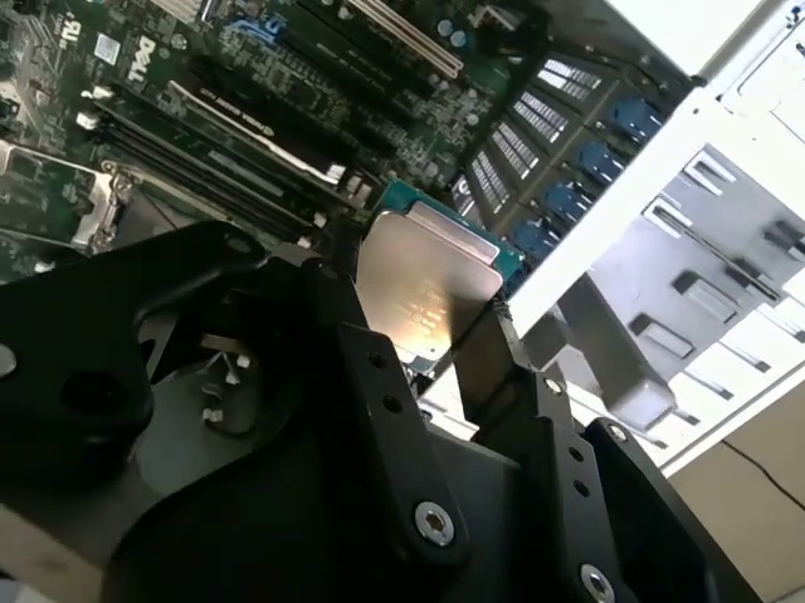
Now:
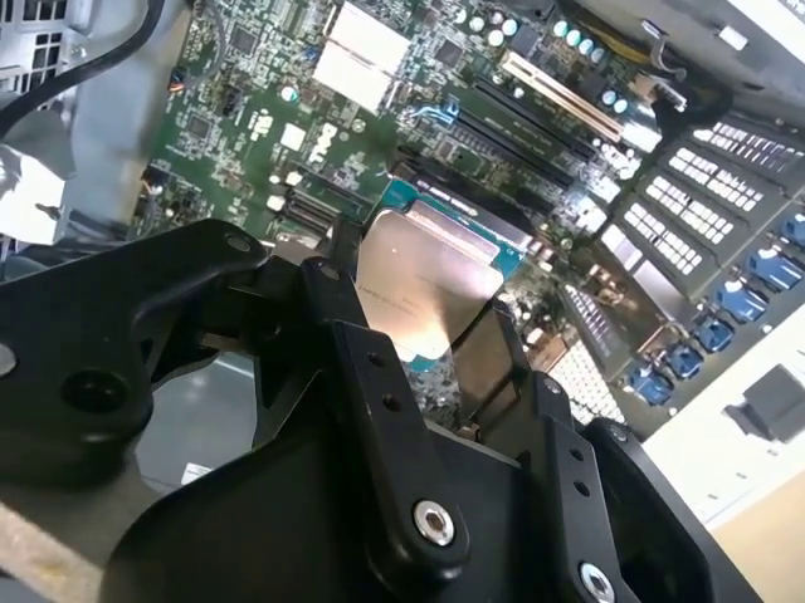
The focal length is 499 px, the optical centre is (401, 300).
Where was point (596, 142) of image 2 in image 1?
[434, 78]
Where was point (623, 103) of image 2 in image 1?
[460, 35]
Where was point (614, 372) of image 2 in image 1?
hidden
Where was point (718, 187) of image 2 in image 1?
[540, 125]
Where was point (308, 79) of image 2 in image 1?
out of view
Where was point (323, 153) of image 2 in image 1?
[143, 71]
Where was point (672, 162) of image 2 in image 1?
[518, 108]
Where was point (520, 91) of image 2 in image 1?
[345, 11]
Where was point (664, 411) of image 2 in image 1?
hidden
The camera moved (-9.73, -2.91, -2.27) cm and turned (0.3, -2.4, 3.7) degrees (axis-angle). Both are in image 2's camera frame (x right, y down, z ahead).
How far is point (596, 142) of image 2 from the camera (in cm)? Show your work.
In image 1: (434, 78)
Lens distortion: small
Without the rotation = (434, 78) rotated by (-0.3, 2.4, -3.7) degrees = (441, 78)
Disparity in x = 441 - 596 = -155 px
Pixels from centre = 441 - 401 = 40 px
Depth = (focal length × move right - pixels from centre × move ahead) / disparity = (499 × (-9.73) - 40 × (-2.27)) / (-155) = (-4855.27 - (-90.8)) / (-155) = -4764.47 / (-155) = 30.7 cm
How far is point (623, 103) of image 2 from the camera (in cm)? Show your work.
In image 1: (460, 35)
Lens distortion: small
Without the rotation = (460, 35) rotated by (-0.3, 2.4, -3.7) degrees = (464, 33)
Disparity in x = 464 - 623 = -159 px
Pixels from centre = 464 - 401 = 63 px
Depth = (focal length × move right - pixels from centre × move ahead) / disparity = (499 × (-9.73) - 63 × (-2.27)) / (-159) = (-4855.27 - (-143.01)) / (-159) = -4712.26 / (-159) = 29.6 cm
